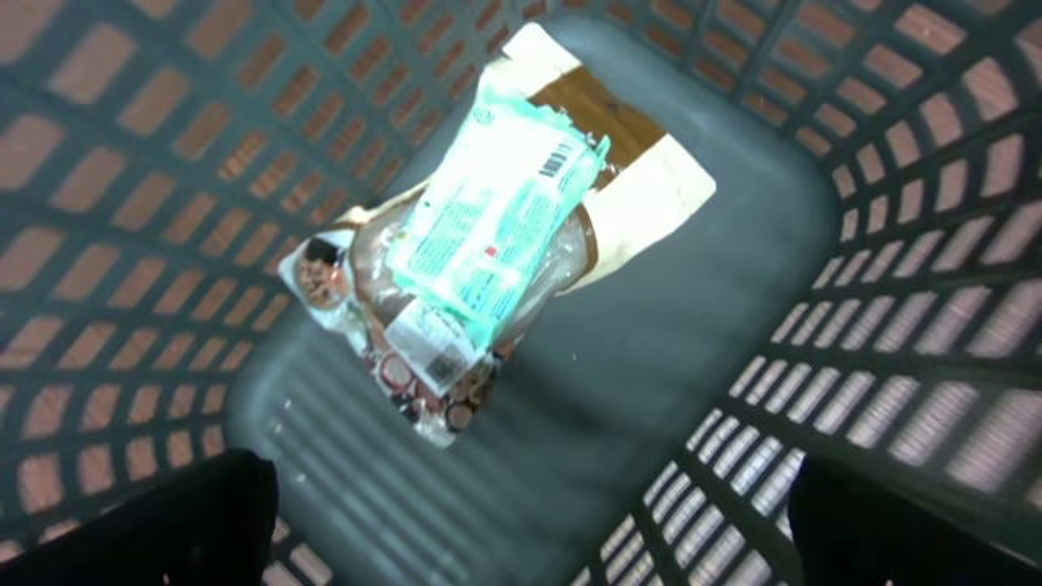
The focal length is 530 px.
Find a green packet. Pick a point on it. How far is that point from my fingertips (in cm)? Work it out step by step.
Where the fingertips would meet: at (517, 481), depth ≈ 9.5 cm
Green packet: at (512, 181), depth ≈ 27.3 cm
Ahead = object depth - fingertip depth = 27.3 - 9.5 = 17.8 cm
Right of the fingertips ≈ -0.4 cm
Down from the fingertips ≈ -9.2 cm
Distance = sqrt(ahead^2 + right^2 + down^2) = sqrt(17.8^2 + (-0.4)^2 + (-9.2)^2) = 20.0 cm
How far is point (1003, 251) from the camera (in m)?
0.158
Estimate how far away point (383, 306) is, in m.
0.303
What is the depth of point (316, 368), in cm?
33.6
